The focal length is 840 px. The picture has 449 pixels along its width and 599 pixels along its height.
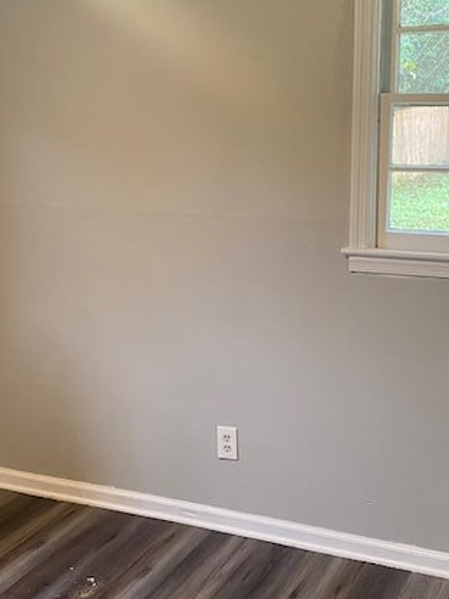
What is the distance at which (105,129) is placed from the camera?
10.0 ft

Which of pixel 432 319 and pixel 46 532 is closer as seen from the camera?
pixel 432 319

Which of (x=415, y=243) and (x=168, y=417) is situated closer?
(x=415, y=243)

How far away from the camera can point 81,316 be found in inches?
129

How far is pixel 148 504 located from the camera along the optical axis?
3.31 m

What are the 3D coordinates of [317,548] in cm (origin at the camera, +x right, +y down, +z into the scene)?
(34, 91, 303)

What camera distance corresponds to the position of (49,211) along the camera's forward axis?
322cm

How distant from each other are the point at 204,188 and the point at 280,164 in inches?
11.5

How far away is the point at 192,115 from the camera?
291cm

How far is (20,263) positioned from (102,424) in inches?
28.0

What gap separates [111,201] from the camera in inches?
122

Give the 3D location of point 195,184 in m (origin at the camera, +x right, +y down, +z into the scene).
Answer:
(-0.10, -0.40, 2.95)

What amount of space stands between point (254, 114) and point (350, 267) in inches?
23.7

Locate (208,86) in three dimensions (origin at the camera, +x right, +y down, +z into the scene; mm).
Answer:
(-52, -714, 2870)

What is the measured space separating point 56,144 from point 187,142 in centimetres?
54

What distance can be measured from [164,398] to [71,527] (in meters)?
0.62

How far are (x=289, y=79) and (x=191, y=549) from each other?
5.54 feet

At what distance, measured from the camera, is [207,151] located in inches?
115

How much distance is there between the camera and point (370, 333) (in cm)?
281

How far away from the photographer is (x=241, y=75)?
282 cm
